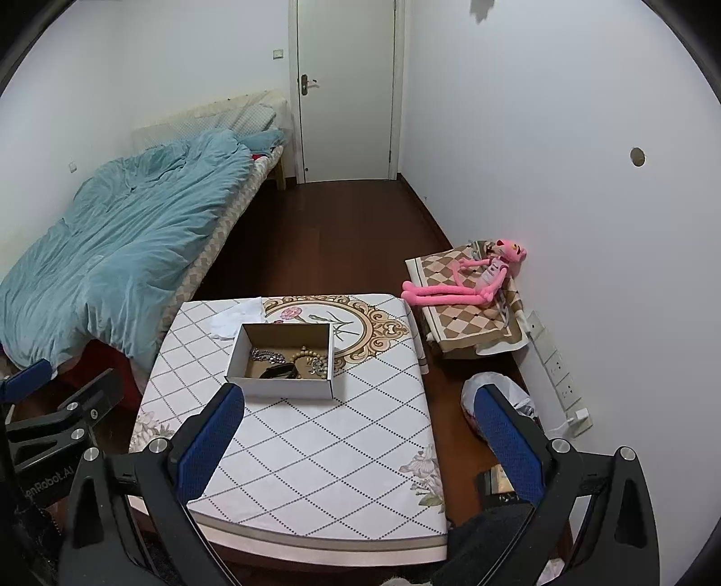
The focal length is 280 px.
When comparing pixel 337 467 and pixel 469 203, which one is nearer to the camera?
pixel 337 467

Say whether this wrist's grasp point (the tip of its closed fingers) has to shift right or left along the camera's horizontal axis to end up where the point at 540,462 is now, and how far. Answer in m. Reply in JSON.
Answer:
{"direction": "right", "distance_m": 0.052}

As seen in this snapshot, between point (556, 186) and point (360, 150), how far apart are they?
1.983m

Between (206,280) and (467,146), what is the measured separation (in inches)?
60.10

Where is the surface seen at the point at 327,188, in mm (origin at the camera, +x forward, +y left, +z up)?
(2290, 274, 1046)

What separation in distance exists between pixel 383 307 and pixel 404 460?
1.122 feet

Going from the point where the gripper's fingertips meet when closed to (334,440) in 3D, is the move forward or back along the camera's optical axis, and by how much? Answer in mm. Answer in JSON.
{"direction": "forward", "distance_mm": 285}

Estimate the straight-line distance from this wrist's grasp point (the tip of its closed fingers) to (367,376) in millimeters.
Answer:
385

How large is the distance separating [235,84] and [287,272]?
5.895ft

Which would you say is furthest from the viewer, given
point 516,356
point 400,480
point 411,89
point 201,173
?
point 411,89

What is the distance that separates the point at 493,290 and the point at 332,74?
2116mm

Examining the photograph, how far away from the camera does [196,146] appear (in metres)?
1.453

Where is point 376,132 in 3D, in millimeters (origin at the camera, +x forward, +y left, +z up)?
(2086, -153, 1520)

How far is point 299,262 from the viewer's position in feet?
4.912

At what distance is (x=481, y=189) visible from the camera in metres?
1.061

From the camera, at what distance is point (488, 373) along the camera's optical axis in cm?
88.1

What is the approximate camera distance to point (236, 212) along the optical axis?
1079mm

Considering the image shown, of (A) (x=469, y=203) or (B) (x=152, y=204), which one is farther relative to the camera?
(A) (x=469, y=203)

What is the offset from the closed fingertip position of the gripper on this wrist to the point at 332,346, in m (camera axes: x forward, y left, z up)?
(0.334, 0.045, -0.030)

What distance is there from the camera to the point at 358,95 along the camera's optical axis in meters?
1.828

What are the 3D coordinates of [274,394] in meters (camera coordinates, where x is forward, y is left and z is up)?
(0.455, 0.148, -0.154)

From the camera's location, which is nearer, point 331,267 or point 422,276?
point 422,276

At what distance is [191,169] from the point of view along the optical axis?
1.219 metres

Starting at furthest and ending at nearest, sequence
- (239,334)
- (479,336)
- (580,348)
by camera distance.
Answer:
(479,336)
(580,348)
(239,334)

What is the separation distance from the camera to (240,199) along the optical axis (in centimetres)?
114.0

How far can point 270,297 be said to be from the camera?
0.646 metres

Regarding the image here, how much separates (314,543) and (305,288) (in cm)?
115.8
